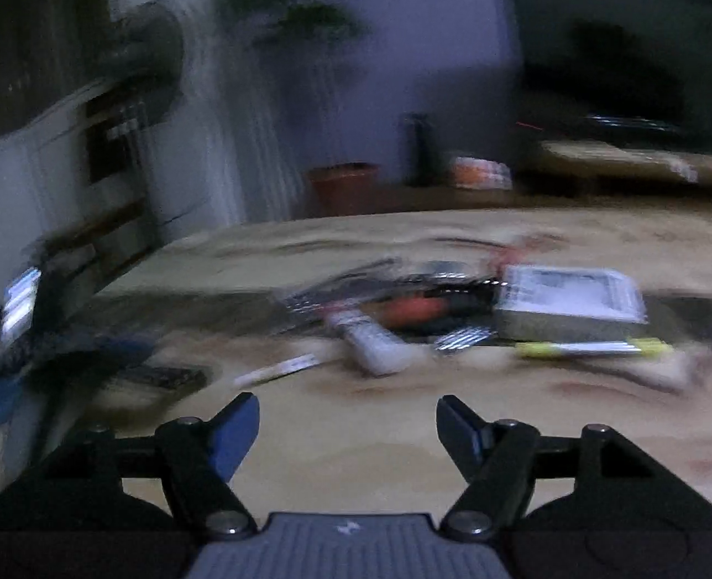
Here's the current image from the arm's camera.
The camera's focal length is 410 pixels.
Prompt: Please report the distance between the lens and the spot at pixel (64, 84).
[A] 1.97 m
[B] 3.61 m
Response: A

Prompt: which is nearer, the spot at pixel (424, 393) or the spot at pixel (456, 154)
[A] the spot at pixel (424, 393)
[B] the spot at pixel (456, 154)
Response: A

Prompt: Please tell me the depth of the spot at pixel (265, 110) as seen from the camera.
[A] 1.30 m
[B] 1.86 m
[C] 2.64 m
Response: A

Prompt: How far from the spot at pixel (456, 154) is the spot at pixel (424, 393)?
[A] 0.63 m
[B] 0.14 m
[C] 0.29 m
[D] 1.36 m
Response: D

Prompt: Check: the spot at pixel (375, 117) nearer than 0.9 m to camera?
[A] Yes
[B] No
Response: B

